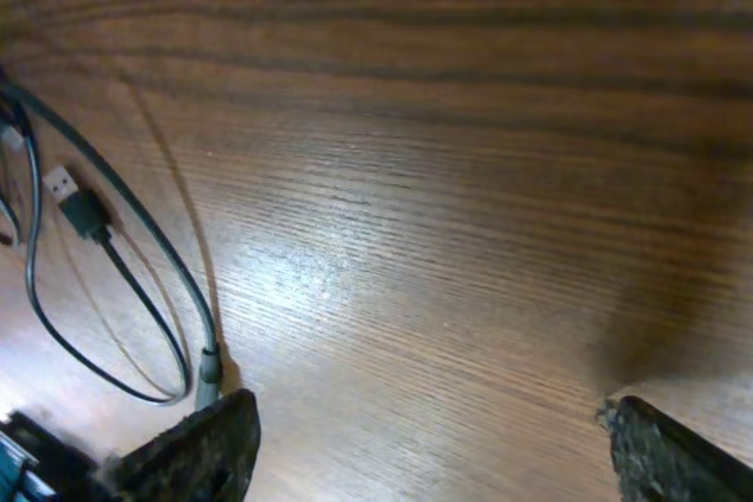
**Question:** Where does the plug near (x=82, y=208) sit, left or right, with respect to the gripper? Answer in JSON.
**Answer:** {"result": "left"}

**Question:** Determine the axial distance between the fingertips and the plug near (x=82, y=208). [centimeters] Answer in JSON.
**Answer:** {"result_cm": 11.2}

**Question:** Is the plug near (x=82, y=208) higher or lower than the gripper's aim point in the wrist camera, and by what distance (centimeters)? Answer in JSON. Count up as positive.
**Answer:** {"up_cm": 0.6}

